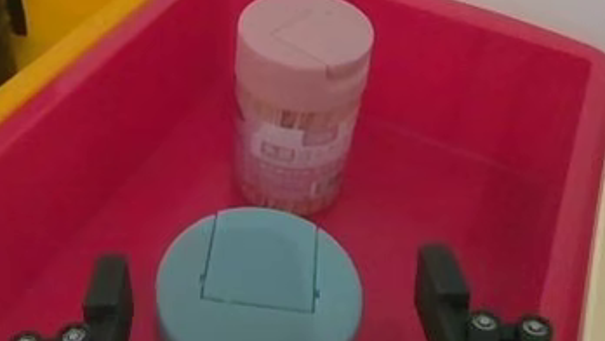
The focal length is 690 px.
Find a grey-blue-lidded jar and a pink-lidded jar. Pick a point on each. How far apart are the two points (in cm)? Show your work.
Grey-blue-lidded jar: pixel (258, 296), depth ≈ 16.0 cm
Pink-lidded jar: pixel (299, 100), depth ≈ 24.1 cm
Difference in the image plane ≈ 5.2 cm
Depth difference = 24.1 - 16.0 = 8.1 cm
Distance = √(difference in the image plane² + depth difference²) = √(5.2² + 8.1²) = 9.6 cm
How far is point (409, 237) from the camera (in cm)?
28.3
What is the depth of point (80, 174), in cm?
26.1
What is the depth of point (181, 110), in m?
0.323
